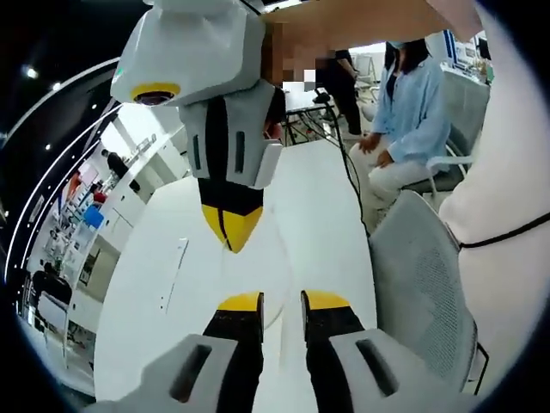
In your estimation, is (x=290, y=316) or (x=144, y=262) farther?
(x=144, y=262)

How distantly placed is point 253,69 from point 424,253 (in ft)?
1.069

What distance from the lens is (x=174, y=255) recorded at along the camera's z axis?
0.559 m

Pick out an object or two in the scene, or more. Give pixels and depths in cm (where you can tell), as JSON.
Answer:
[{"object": "clear zip bag", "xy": [268, 284]}, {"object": "white table", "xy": [318, 215], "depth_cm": 48.1}, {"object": "grey mesh chair", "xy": [421, 275]}, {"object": "light blue shirt", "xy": [408, 103], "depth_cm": 59.3}]

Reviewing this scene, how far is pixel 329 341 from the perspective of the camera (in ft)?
0.184

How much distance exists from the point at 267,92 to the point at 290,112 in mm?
698

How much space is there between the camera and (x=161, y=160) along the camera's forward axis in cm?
245.8

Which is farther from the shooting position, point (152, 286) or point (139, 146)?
point (139, 146)

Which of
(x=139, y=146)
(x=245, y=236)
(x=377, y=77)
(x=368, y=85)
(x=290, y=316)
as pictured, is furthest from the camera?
(x=139, y=146)

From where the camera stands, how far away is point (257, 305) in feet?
0.285

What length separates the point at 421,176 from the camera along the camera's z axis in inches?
25.36

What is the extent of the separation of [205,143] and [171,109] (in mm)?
3995

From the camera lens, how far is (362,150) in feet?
3.089

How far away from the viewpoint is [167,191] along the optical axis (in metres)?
0.950

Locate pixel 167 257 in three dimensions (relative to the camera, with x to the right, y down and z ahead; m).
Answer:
(-0.421, 0.191, 0.566)

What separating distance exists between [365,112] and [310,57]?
1.889m

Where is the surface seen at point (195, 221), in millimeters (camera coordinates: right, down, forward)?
(-324, 58, 645)

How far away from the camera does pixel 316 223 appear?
46.6 centimetres
